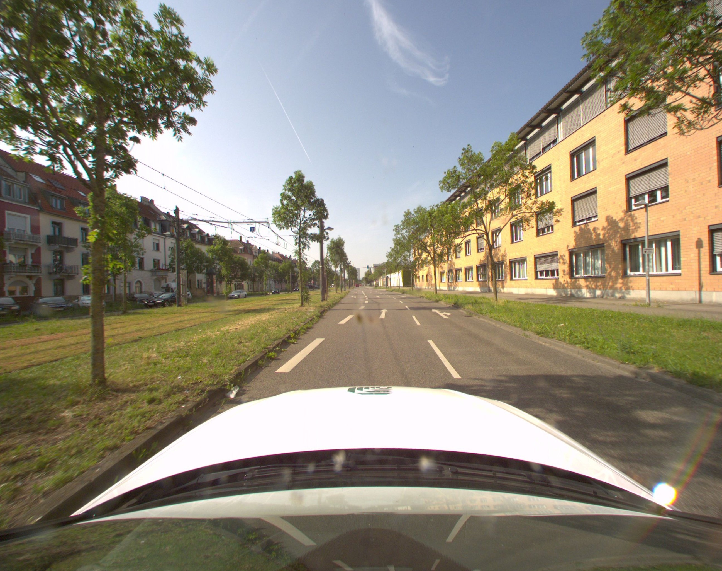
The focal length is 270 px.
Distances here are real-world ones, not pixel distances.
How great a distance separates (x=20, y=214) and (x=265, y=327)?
3897cm

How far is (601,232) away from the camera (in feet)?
54.3

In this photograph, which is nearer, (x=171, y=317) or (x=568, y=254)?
(x=171, y=317)

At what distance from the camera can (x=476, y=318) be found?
12.3m

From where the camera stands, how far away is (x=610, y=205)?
52.2 ft

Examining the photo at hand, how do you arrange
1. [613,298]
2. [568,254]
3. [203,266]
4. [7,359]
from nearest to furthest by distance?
[7,359] < [613,298] < [568,254] < [203,266]

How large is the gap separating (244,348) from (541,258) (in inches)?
946

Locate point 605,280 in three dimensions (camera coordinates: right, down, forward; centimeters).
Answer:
(1453, -23, 1635)

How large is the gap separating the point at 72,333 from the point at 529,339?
1557 centimetres

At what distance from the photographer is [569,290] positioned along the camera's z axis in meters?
19.2

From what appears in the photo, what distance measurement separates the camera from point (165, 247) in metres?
49.5

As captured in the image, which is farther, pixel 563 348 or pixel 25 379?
pixel 563 348

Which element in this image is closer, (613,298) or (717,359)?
(717,359)

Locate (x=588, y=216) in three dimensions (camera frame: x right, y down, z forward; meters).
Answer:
(14.61, -4.37, 17.78)

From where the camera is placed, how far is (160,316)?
15.6 metres

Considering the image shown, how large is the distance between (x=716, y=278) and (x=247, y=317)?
20.5 metres

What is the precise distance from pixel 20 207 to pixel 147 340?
3699 cm

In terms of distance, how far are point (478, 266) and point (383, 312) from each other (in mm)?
23117

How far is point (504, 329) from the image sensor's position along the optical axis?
30.5ft

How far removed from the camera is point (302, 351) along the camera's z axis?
637 centimetres

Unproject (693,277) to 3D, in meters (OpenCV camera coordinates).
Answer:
(14.66, -0.27, 12.10)

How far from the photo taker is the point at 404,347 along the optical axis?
21.8 feet

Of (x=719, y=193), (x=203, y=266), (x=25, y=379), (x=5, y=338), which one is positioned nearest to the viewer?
(x=25, y=379)
